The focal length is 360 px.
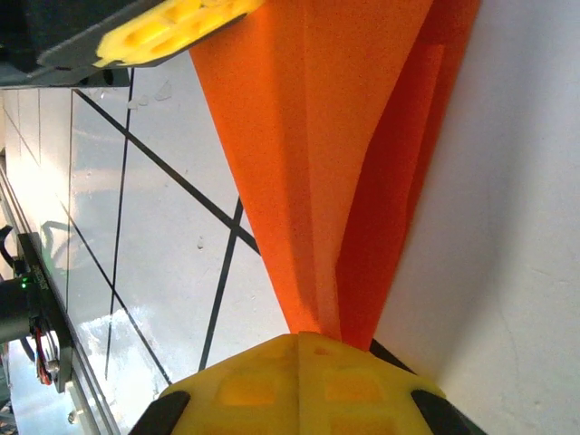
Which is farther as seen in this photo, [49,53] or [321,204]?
[321,204]

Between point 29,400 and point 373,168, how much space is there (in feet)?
2.347

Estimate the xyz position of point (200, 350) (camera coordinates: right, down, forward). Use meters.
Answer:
(-0.037, 0.054, 0.150)

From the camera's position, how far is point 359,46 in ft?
0.254

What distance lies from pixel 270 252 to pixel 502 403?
66 mm

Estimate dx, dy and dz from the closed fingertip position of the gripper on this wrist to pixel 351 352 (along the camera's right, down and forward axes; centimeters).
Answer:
(1.1, -0.6, -1.6)

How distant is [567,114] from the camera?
5.6 centimetres

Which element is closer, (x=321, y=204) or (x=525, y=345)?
(x=525, y=345)

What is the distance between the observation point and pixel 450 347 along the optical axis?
7.4cm

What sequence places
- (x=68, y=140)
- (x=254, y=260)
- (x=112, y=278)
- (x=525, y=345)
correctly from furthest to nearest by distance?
(x=68, y=140)
(x=112, y=278)
(x=254, y=260)
(x=525, y=345)

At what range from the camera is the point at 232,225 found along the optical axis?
124 millimetres

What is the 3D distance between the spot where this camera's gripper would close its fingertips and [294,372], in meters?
0.024

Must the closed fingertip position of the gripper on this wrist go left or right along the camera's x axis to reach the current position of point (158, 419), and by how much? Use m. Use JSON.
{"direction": "left", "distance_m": 0.023}

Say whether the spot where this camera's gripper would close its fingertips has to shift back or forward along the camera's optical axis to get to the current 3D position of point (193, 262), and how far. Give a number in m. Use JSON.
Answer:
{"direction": "forward", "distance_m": 0.053}

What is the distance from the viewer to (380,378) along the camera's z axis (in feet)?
0.222

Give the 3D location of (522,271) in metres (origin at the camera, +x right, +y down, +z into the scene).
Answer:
(0.041, 0.009, 0.063)

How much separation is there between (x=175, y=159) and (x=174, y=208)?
0.021 m

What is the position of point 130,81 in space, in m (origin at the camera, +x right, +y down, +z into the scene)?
(-0.077, -0.068, 0.172)

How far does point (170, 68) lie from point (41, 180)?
279 mm

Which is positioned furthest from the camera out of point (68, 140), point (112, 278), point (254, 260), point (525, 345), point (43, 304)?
point (43, 304)

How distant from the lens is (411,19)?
7.0 centimetres

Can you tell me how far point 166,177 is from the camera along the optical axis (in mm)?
156

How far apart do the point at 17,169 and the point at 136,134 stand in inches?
14.57

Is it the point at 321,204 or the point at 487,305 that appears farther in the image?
the point at 321,204

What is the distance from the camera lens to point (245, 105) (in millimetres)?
107

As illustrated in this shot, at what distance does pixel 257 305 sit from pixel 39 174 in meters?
0.336

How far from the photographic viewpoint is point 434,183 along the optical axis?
7.3 cm
